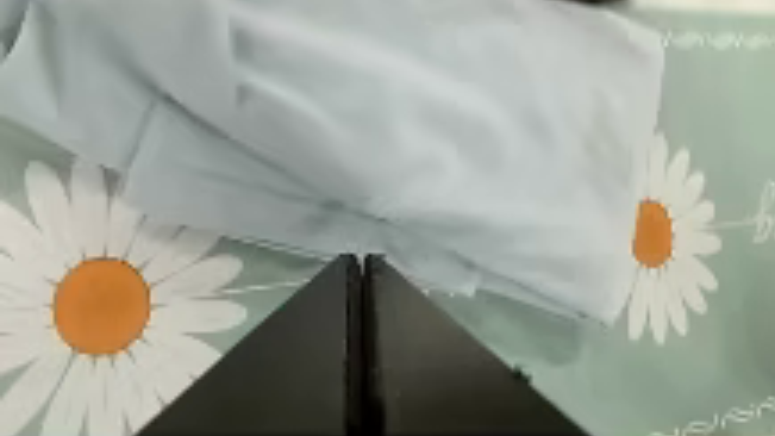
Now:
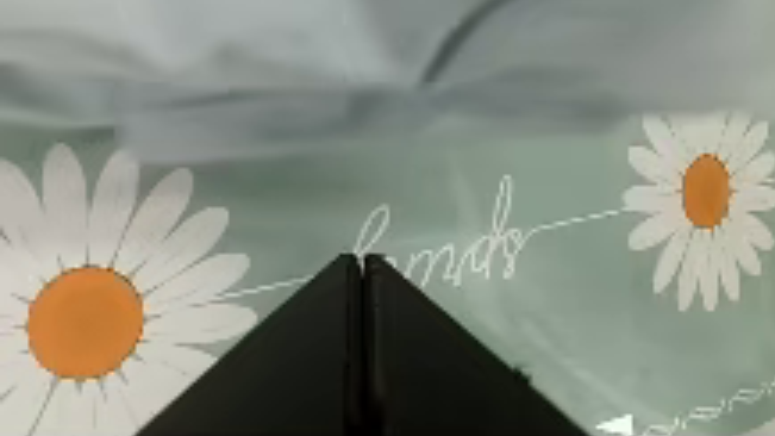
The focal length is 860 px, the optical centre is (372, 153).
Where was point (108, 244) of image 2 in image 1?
[123, 241]
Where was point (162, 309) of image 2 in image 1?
[167, 299]
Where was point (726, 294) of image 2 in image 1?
[676, 329]
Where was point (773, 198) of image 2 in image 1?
[713, 243]
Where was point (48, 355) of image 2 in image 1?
[68, 331]
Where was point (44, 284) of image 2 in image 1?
[68, 269]
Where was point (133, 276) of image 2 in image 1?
[143, 269]
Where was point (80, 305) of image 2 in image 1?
[97, 291]
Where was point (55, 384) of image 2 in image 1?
[73, 358]
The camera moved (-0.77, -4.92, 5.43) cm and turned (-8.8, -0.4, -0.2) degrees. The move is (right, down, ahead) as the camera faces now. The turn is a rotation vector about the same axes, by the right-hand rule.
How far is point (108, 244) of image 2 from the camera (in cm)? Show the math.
Match in image 1: (123, 241)
Lens distortion: small
Corrected for the turn = (123, 241) rotated by (8.8, 0.4, 0.2) degrees = (130, 108)
Shift in y = 108 − 244 = -136 px
Pixels from centre = 108 − 153 = -45 px
Depth = (focal length × move down − pixels from centre × move ahead) / shift = (860 × (-4.92) − (-45) × 5.43) / (-136) = (-4231.2 − (-244.35)) / (-136) = -3986.85 / (-136) = 29.3 cm
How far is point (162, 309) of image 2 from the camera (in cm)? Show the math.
Match in image 1: (167, 299)
Lens distortion: small
Corrected for the turn = (167, 299) rotated by (8.8, 0.4, 0.2) degrees = (176, 165)
Shift in y = 165 − 309 = -144 px
Pixels from centre = 165 − 153 = 12 px
Depth = (focal length × move down − pixels from centre × move ahead) / shift = (860 × (-4.92) − 12 × 5.43) / (-144) = (-4231.2 − 65.16) / (-144) = -4296.36 / (-144) = 29.8 cm
